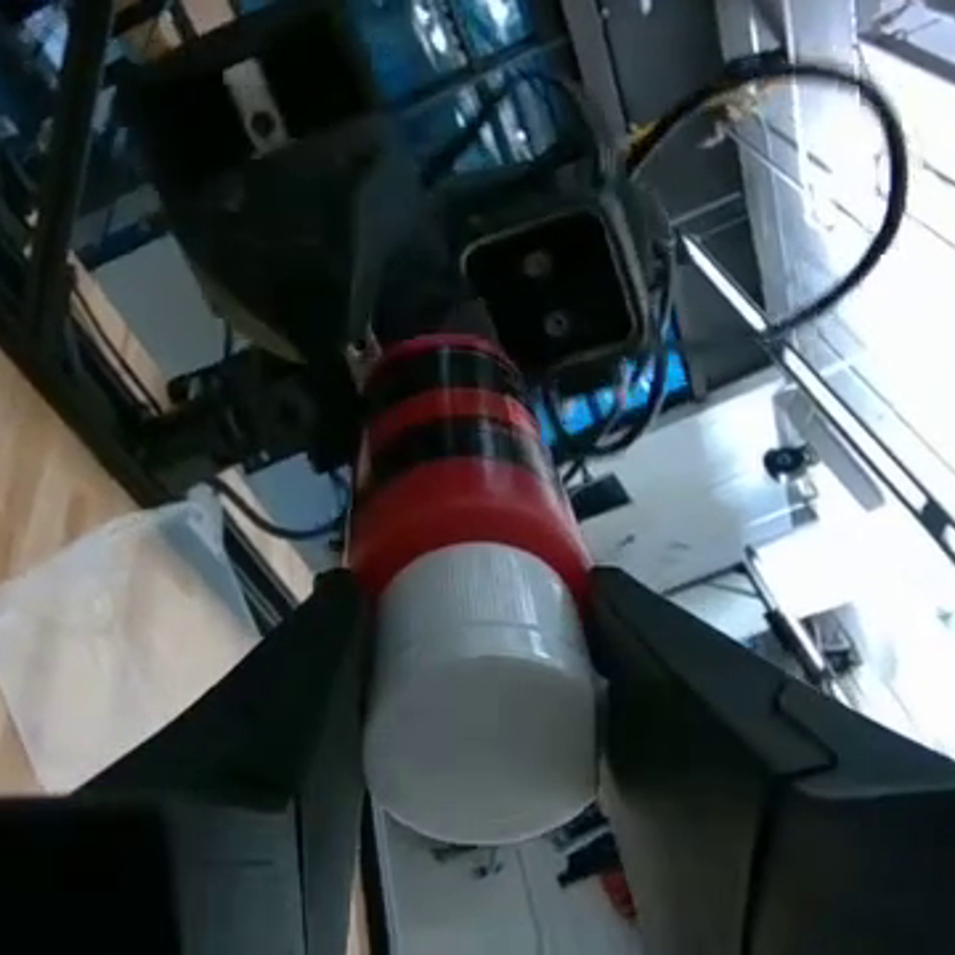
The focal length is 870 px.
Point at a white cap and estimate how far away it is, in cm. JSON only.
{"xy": [481, 712], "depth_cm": 8.6}
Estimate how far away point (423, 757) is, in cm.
8.8
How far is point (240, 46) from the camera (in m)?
0.208
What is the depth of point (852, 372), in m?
4.398
